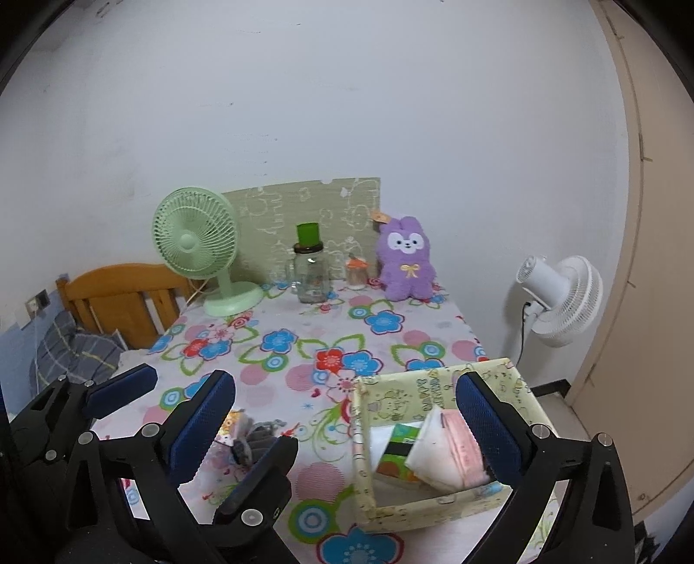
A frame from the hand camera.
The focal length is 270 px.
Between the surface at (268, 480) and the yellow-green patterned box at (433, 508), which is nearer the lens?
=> surface at (268, 480)
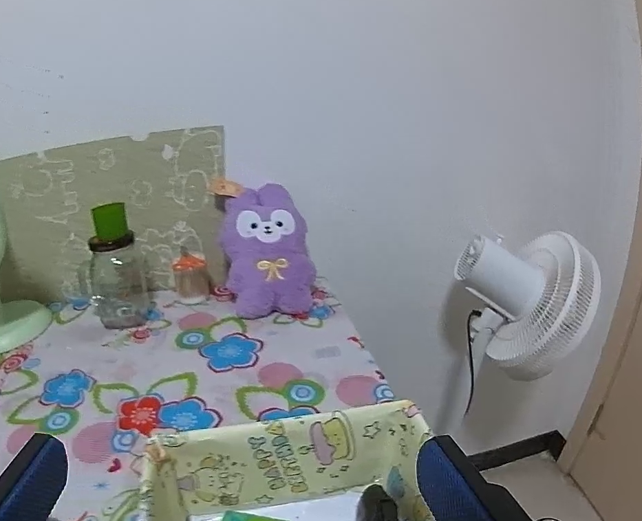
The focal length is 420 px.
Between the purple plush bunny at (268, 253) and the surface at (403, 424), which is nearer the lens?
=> surface at (403, 424)
